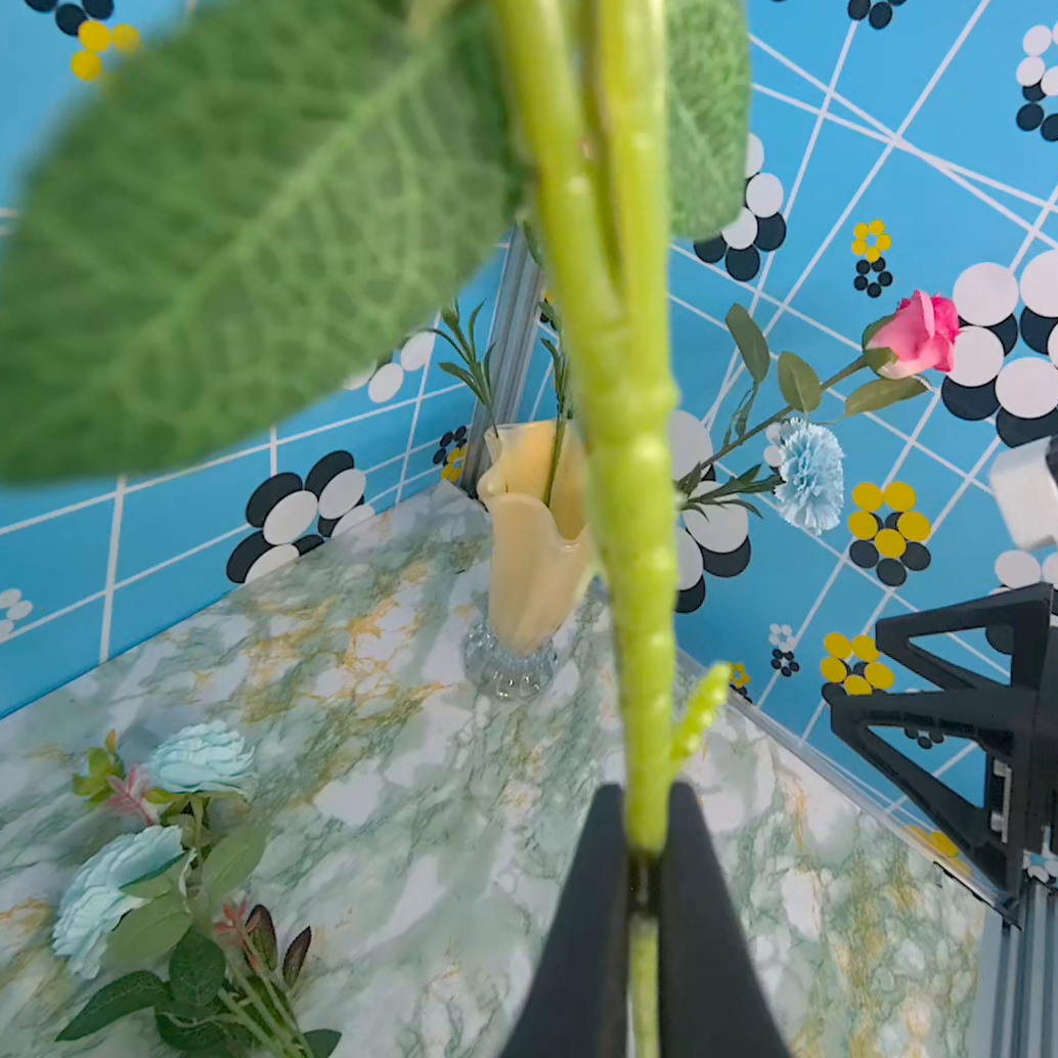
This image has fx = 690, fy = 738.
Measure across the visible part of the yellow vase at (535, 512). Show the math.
Physical size ≈ 18.9 cm
Opposite edges: (528, 423), (546, 642)
Size in pixels = sqrt((546 - 528)^2 + (642 - 423)^2) = 220 px
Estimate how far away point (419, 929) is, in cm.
48.8
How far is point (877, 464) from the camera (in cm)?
64.5
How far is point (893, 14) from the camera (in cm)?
53.2
